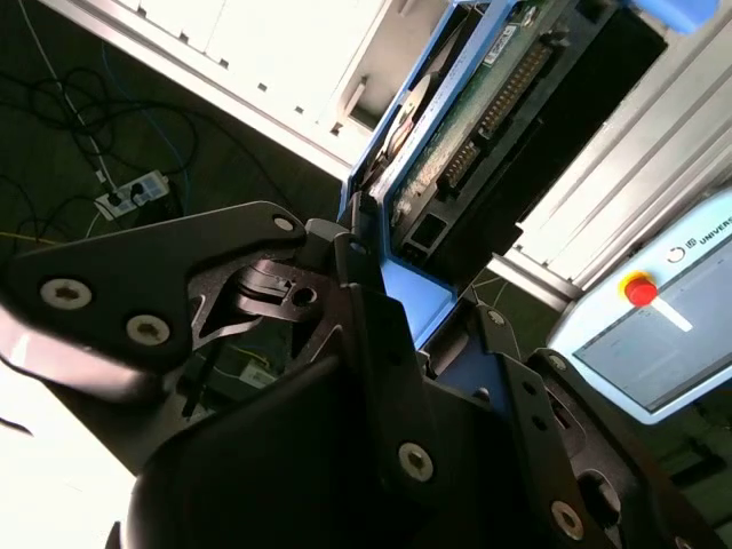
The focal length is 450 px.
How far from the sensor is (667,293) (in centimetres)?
49.3

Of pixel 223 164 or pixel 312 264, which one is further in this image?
pixel 223 164

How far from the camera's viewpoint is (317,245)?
11.8 cm

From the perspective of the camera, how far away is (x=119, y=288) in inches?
2.83

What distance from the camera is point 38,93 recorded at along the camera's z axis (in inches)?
47.91

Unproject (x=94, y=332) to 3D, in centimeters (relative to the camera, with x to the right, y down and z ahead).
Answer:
(-3.8, 0.9, 6.4)

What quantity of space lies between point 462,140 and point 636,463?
86mm

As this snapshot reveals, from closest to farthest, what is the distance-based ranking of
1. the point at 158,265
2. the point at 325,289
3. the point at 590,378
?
the point at 158,265 → the point at 325,289 → the point at 590,378

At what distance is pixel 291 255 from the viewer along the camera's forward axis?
0.110 metres

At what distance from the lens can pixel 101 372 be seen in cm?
6.3

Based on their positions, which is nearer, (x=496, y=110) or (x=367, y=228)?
(x=496, y=110)

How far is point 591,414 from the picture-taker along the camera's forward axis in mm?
106

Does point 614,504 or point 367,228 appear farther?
point 367,228

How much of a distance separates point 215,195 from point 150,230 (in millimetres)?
1351

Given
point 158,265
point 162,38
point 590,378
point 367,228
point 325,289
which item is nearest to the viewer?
point 158,265

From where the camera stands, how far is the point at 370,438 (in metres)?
0.066

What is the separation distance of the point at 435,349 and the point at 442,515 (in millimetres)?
67

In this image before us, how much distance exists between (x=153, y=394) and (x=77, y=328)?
0.56 inches

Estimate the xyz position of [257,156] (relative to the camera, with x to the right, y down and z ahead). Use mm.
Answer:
(-306, -334, 1298)

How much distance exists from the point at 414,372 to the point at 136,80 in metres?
1.383

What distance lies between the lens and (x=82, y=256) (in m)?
0.073

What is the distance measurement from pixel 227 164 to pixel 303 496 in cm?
135.3

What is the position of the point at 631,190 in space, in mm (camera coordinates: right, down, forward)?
(280, -86, 470)
